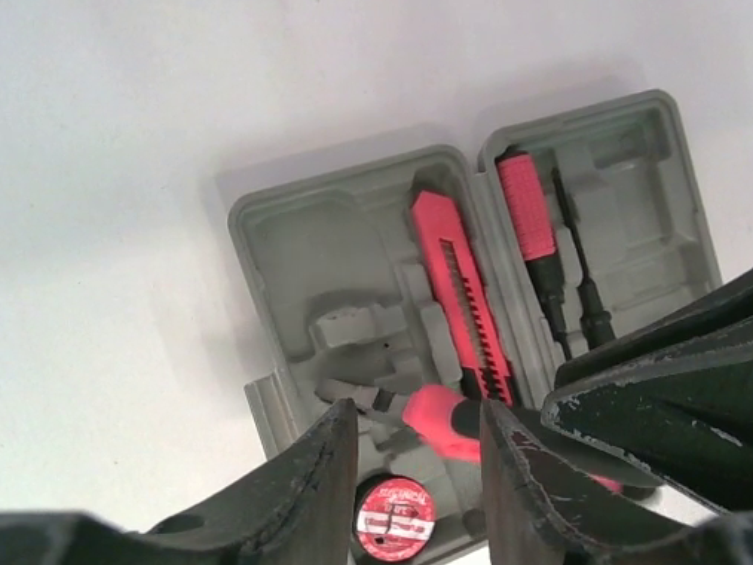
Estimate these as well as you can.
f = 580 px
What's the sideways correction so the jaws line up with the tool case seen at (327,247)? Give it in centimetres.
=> Left: 4.6 centimetres.
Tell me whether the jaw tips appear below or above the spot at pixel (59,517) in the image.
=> Above.
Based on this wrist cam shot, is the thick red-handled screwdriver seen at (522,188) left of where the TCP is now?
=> No.
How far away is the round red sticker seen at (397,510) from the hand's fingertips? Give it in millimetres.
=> 154 millimetres.
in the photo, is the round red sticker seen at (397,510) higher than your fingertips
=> No.
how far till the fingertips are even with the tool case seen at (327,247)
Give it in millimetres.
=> 142 millimetres.
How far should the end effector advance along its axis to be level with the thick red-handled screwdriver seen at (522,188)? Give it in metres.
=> 0.169 metres.
